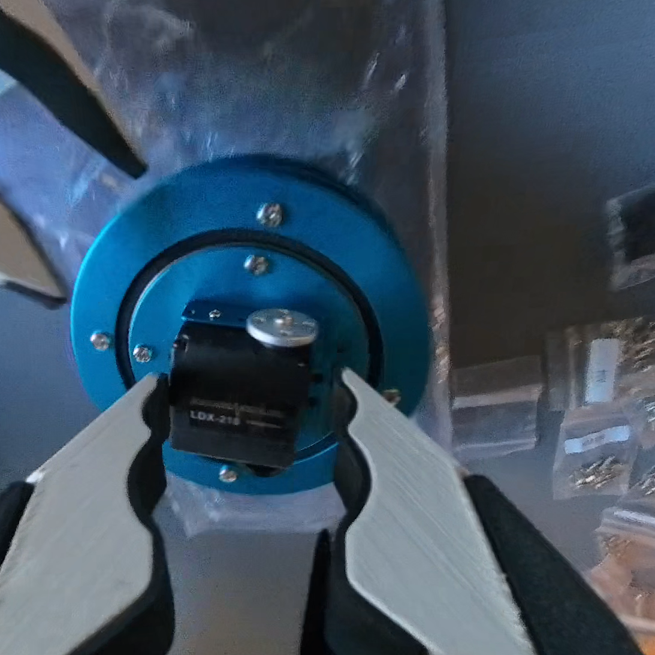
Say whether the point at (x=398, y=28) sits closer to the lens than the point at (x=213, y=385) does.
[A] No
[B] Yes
[A]
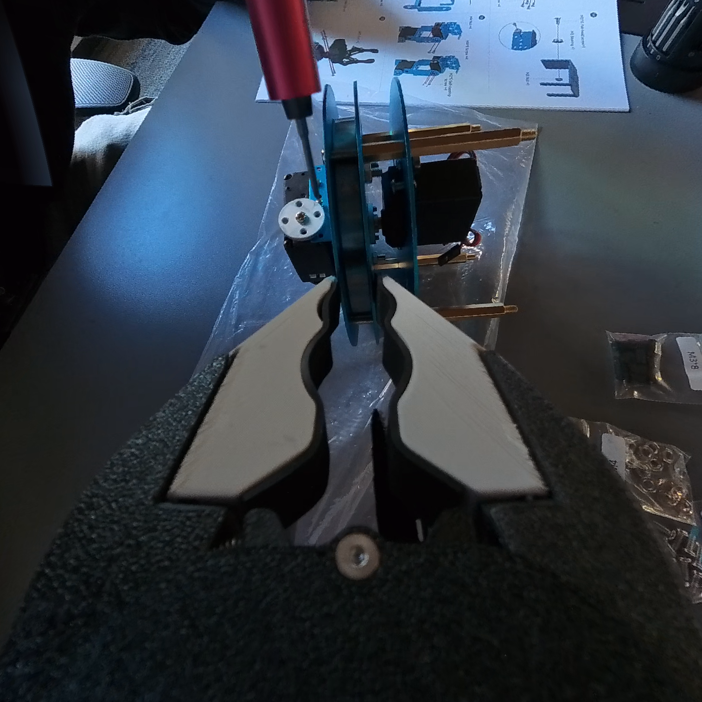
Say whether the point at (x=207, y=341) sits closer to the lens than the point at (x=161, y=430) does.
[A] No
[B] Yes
[A]
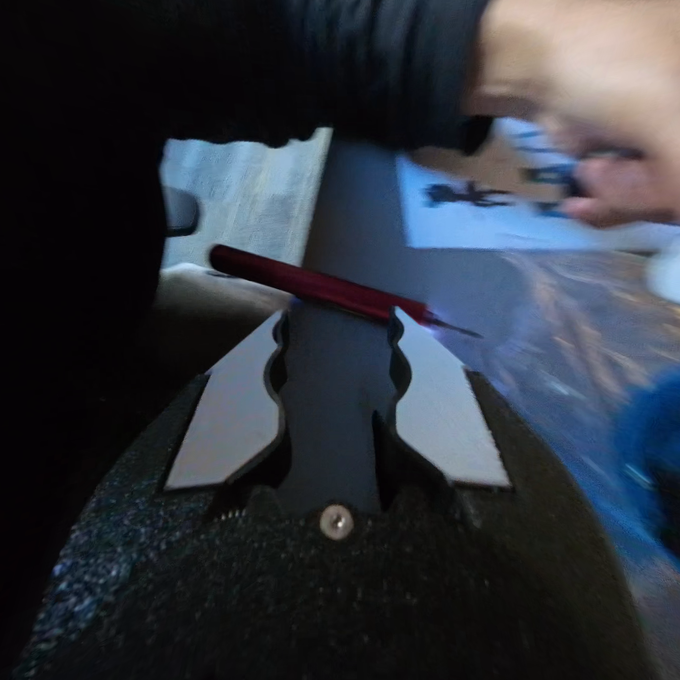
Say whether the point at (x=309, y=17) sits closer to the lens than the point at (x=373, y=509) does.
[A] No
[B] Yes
[A]
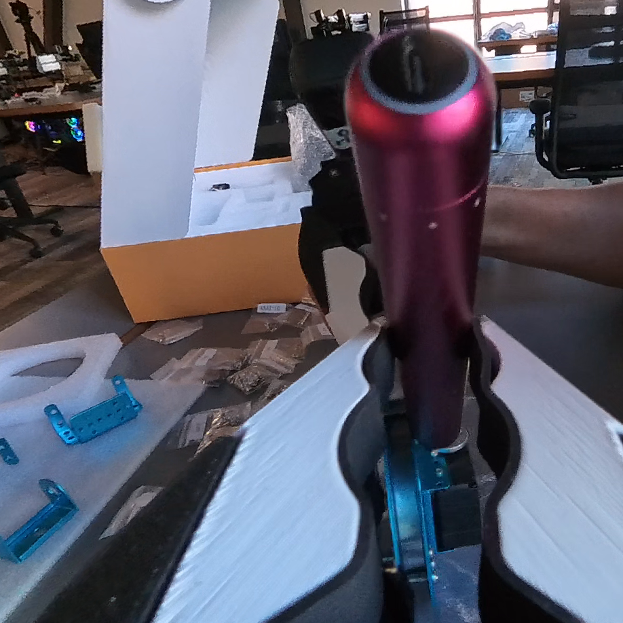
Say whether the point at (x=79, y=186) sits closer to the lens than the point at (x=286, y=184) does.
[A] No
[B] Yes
[A]
